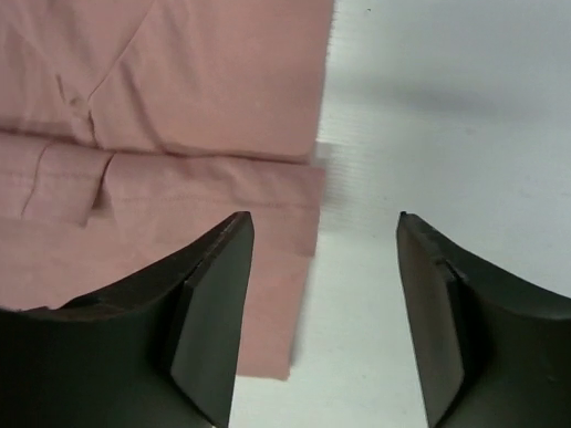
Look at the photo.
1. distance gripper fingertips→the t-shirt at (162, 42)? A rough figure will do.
Approx. 145 millimeters.
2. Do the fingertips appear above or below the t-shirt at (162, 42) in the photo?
Below.
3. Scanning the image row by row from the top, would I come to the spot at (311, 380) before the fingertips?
No.
